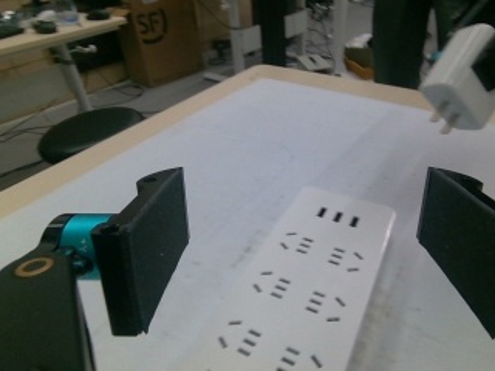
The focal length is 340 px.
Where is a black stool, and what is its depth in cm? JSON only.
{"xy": [85, 129], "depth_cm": 101.0}
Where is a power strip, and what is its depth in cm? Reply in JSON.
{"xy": [283, 326], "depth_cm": 20.5}
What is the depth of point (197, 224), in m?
0.32
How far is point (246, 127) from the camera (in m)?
0.48
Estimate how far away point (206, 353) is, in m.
0.19
